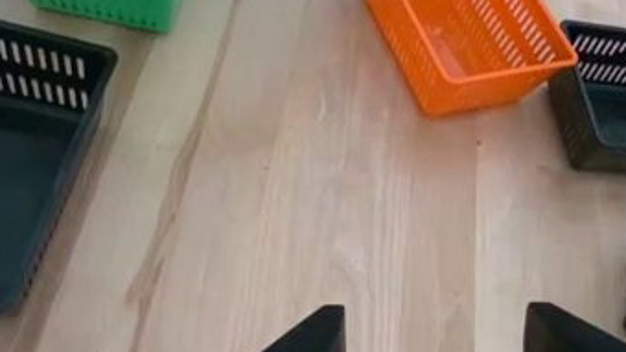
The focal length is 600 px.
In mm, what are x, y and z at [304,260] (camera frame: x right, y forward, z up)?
(-4, 352, -50)

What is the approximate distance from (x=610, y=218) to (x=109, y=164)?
0.335 meters

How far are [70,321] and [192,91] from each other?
0.539 ft

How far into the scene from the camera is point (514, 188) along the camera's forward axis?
1.331 ft

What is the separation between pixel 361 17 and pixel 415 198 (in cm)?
16.0

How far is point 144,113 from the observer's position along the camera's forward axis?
1.277ft

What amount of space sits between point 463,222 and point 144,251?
0.197 meters

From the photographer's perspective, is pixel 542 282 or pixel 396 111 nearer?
pixel 542 282

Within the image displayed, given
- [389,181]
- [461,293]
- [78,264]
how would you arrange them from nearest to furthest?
[78,264] → [461,293] → [389,181]

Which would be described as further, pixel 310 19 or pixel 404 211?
pixel 310 19

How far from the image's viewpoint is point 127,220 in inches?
13.73

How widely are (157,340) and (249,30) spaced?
9.05 inches

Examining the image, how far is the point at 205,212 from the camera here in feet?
1.178

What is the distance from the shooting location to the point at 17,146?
36.1 centimetres

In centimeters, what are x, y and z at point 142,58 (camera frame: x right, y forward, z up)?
(-11.0, 41.2, 7.6)

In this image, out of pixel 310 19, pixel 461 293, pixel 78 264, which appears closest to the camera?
pixel 78 264

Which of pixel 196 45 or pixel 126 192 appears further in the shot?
pixel 196 45

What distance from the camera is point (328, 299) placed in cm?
34.2

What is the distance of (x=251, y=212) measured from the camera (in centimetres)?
36.4

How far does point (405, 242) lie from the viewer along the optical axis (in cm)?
37.0

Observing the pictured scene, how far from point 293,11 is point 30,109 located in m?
0.193

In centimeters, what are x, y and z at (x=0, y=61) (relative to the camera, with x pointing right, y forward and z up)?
(-17.2, 35.5, 6.2)

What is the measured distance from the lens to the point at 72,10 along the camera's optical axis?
1.360 ft
